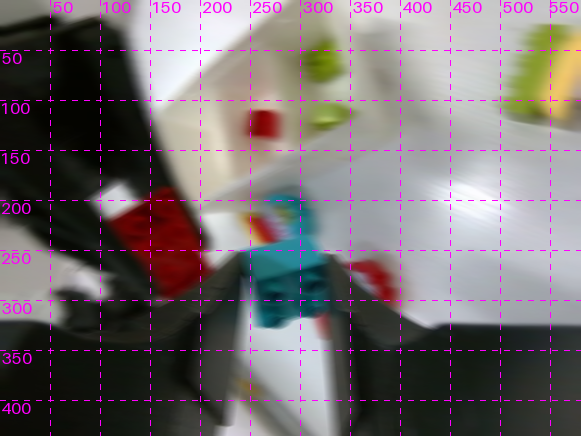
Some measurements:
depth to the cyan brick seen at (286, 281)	14.2 cm.
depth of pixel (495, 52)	29.7 cm.
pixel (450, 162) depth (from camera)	31.8 cm.
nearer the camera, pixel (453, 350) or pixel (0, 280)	Pixel (453, 350).
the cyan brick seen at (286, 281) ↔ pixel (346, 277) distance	3.7 cm.
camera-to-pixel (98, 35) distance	15.9 cm.
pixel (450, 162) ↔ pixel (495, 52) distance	9.7 cm.
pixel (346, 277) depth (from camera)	11.2 cm.
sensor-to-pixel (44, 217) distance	16.9 cm.
